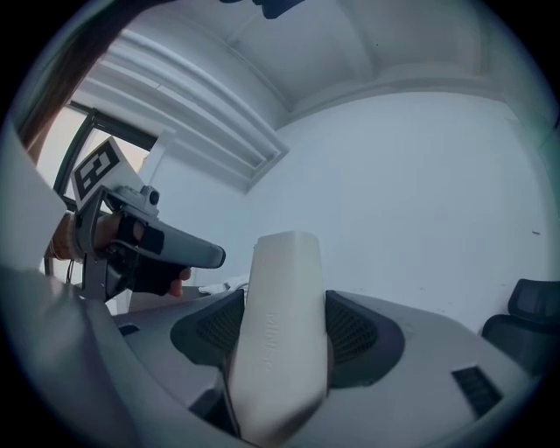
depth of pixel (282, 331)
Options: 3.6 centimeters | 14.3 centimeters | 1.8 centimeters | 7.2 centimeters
7.2 centimeters

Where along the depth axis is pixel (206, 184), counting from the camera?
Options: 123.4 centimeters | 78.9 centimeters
123.4 centimeters

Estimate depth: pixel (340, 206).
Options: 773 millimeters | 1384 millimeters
773 millimeters

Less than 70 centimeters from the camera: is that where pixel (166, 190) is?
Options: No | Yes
No

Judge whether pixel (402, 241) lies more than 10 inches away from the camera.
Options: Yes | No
Yes

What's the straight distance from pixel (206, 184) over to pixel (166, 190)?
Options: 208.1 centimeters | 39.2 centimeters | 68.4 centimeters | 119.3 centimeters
39.2 centimeters

